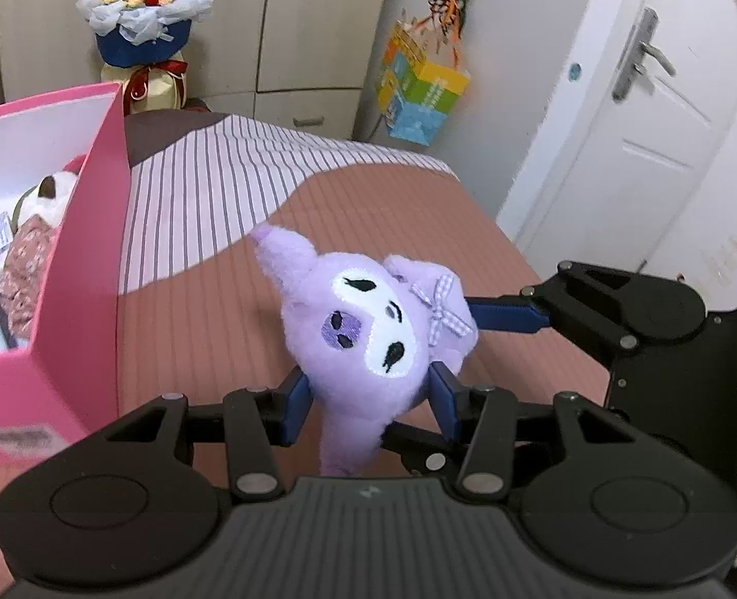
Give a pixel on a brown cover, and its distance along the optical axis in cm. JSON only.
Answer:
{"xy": [208, 325], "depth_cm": 24.6}

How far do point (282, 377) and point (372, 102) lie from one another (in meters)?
1.092

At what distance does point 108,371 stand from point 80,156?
8.59 inches

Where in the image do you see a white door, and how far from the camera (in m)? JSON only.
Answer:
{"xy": [637, 134], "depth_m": 0.681}

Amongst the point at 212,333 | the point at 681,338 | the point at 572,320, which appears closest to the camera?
the point at 681,338

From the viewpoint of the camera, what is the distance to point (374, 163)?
44.8 cm

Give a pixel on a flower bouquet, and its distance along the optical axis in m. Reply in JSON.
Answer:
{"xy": [144, 31], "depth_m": 0.446}

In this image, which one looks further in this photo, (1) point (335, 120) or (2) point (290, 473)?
(1) point (335, 120)

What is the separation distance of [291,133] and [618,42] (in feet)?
2.058

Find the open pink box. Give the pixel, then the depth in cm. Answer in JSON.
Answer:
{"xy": [79, 294], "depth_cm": 15.1}

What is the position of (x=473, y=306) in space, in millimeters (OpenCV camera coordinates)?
(55, 4, 197)

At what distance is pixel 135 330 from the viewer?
8.90 inches

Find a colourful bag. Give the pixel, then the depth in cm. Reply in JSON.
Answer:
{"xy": [420, 93], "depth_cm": 69.8}

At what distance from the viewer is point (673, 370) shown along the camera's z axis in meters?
0.110

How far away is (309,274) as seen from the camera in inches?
6.06

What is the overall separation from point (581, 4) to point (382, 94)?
527 mm

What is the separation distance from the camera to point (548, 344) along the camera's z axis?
309 mm

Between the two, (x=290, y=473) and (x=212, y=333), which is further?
(x=212, y=333)

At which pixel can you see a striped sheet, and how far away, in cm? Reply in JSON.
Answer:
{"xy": [239, 175], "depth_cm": 36.1}

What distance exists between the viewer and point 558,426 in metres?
0.078

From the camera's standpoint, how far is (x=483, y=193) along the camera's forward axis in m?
0.760

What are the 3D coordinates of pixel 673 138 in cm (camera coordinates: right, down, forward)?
(83.7, -42.7, 73.4)

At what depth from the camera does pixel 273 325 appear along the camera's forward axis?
0.851ft
